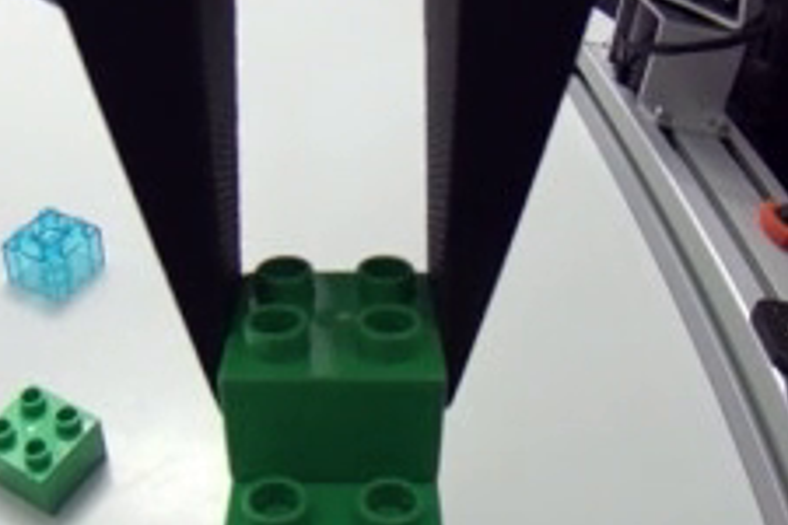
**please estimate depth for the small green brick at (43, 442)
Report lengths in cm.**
It's 24.3 centimeters away.

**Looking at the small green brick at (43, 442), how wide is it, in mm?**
The small green brick at (43, 442): about 36 millimeters.

